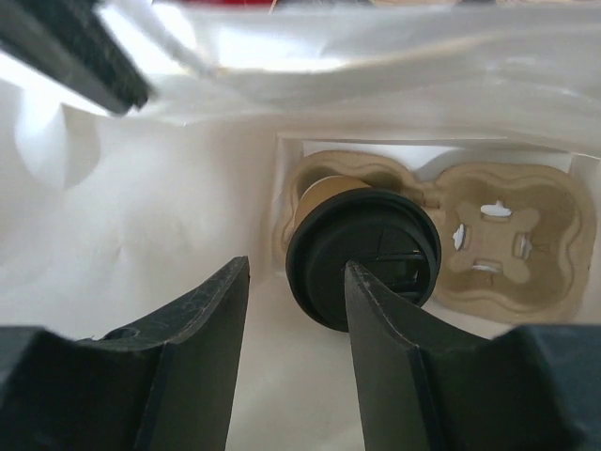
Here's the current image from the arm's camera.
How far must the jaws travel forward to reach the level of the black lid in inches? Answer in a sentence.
The fingertips would come level with the black lid after a forward move of 1.2 in.
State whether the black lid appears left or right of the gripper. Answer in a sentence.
To center on the black lid, the arm must translate right.
